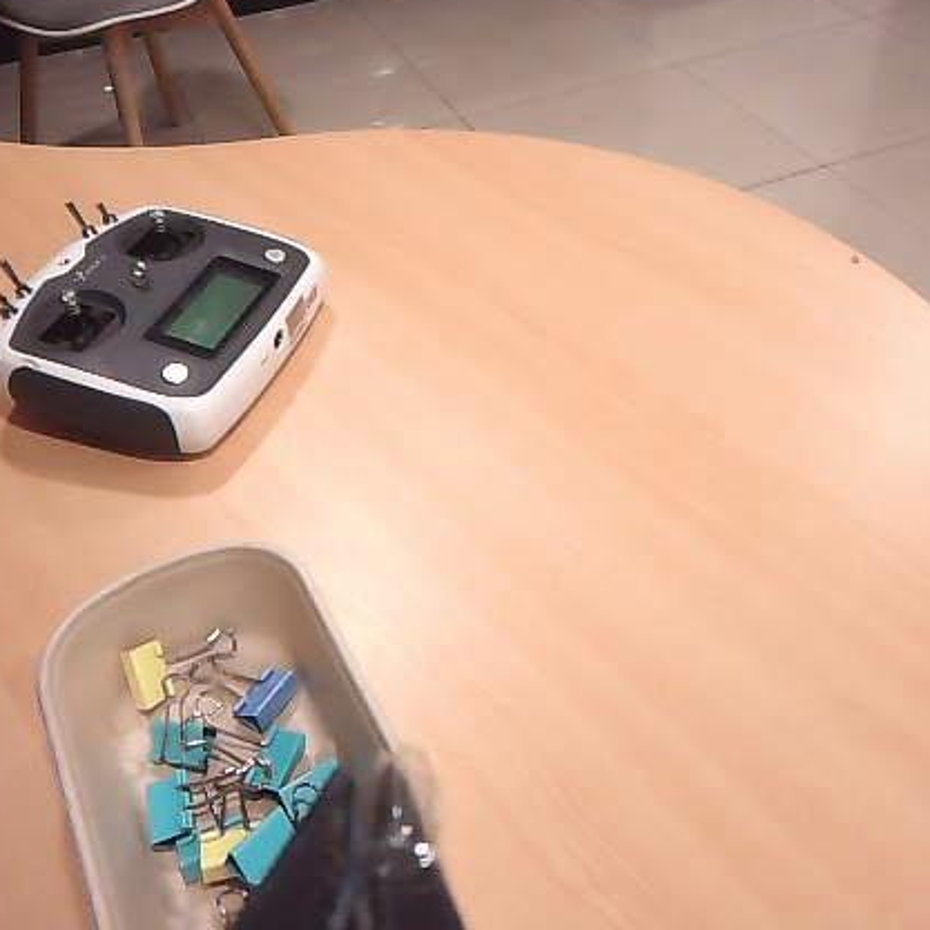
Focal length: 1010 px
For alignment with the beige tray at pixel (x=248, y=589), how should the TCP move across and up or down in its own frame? The sideways and vertical offset from the gripper's axis to the beige tray at pixel (x=248, y=589) is 8.8 cm to the left and 23.0 cm down.
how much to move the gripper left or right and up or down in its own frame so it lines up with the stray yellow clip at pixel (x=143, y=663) Go 12.9 cm to the left and 24.8 cm down.
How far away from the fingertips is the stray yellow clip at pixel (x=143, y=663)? Close to 37.4 cm.
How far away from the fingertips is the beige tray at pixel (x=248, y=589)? Close to 36.9 cm.
